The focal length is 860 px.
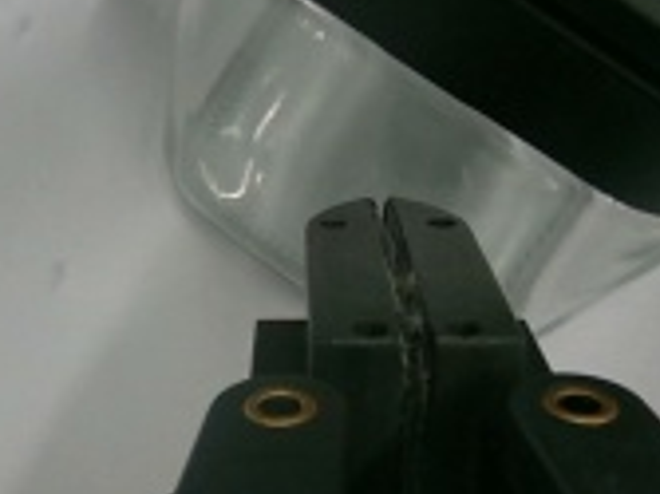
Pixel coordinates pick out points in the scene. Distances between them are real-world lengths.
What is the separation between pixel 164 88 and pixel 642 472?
11.7 centimetres

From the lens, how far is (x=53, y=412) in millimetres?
132

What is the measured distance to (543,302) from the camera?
0.158 m

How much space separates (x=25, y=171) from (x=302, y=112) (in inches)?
1.96

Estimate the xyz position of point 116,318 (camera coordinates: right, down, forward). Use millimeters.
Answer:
(-35, 12, 140)

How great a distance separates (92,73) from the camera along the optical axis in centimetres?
15.6

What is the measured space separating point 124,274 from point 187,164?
2.4 centimetres

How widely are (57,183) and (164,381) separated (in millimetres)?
39

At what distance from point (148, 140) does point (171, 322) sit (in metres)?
0.034

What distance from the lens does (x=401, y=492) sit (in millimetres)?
83

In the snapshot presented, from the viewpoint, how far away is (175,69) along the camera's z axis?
0.525ft

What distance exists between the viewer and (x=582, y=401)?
7.6 cm

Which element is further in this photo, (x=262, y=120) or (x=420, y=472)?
(x=262, y=120)

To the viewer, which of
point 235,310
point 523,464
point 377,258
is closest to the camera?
point 523,464

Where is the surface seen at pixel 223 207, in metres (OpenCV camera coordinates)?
(-0.019, -0.007, 0.151)

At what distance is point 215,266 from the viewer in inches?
5.82

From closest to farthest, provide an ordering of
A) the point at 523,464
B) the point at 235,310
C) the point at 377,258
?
the point at 523,464, the point at 377,258, the point at 235,310

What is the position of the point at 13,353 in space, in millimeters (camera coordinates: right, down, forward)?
(-50, 17, 134)

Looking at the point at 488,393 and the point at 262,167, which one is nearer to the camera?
the point at 488,393

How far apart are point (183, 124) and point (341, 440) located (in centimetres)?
9.8

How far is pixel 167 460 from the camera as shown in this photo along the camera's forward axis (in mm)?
133

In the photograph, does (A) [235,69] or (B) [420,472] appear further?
(A) [235,69]

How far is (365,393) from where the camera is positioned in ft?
0.265
